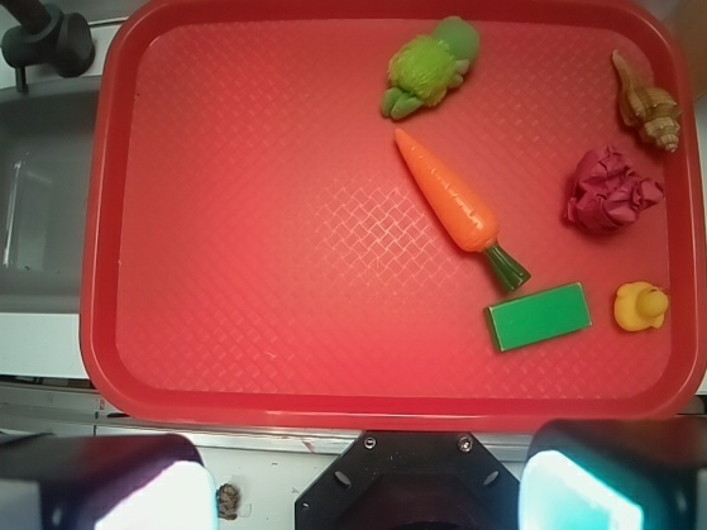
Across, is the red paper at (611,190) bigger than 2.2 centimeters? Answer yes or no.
Yes.

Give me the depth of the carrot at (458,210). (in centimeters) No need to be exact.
The camera is 26 centimeters from the carrot at (458,210).

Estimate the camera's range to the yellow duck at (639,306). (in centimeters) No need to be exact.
Looks like 25 centimeters.

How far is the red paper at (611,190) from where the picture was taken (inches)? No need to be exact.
About 10 inches from the camera.

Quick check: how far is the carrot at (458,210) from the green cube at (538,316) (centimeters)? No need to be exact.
8 centimeters or so.

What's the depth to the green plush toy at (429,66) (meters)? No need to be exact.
Estimated at 0.26 meters.

